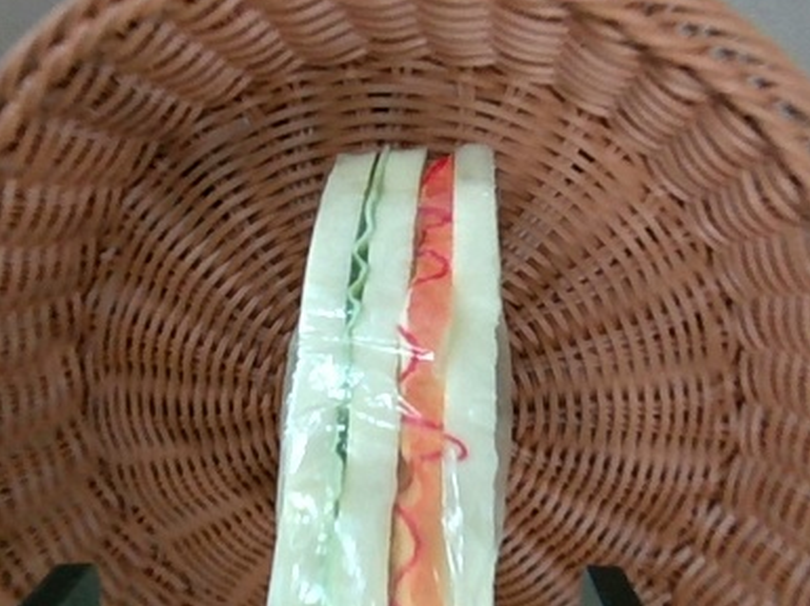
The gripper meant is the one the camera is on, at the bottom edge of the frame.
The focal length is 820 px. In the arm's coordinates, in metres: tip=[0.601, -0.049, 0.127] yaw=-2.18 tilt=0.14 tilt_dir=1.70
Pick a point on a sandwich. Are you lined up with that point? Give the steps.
Sandwich: at (383, 472)
Spot straight below the gripper: (357, 543)
Gap right in the image: about 0.005 m
Gap up in the image: about 0.012 m
Image right, in the arm's axes = (cos(yaw), sin(yaw)) = (cos(-2.18), sin(-2.18)) = (-0.572, -0.820)
Image up, in the arm's axes = (-sin(yaw), cos(yaw)) = (0.820, -0.572)
Move = gap right * image right + gap up * image up = 0.005 * (-0.572, -0.820) + 0.012 * (0.820, -0.572) = (0.007, -0.011) m
Target = tip + move = (0.601, -0.049) + (0.007, -0.011) = (0.608, -0.060) m
Distance to move = sqrt(0.007^2 + (-0.011)^2) = 0.013 m
Lined up (within 0.02 m)? 0.013 < 0.02, so yes
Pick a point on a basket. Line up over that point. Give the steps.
Basket: at (108, 329)
Spot straight below the gripper: (357, 543)
Gap right in the image: about -0.101 m
Gap up in the image: about 0.017 m
Image right, in the arm's axes = (cos(yaw), sin(yaw)) = (cos(-2.18), sin(-2.18)) = (-0.572, -0.820)
Image up, in the arm's axes = (-sin(yaw), cos(yaw)) = (0.820, -0.572)
Move = gap right * image right + gap up * image up = -0.101 * (-0.572, -0.820) + 0.017 * (0.820, -0.572) = (0.072, 0.073) m
Target = tip + move = (0.601, -0.049) + (0.072, 0.073) = (0.673, 0.024) m
Distance to move = sqrt(0.072^2 + 0.073^2) = 0.103 m
Lined up before moving (within 0.02 m)? 0.103 >= 0.02, so no
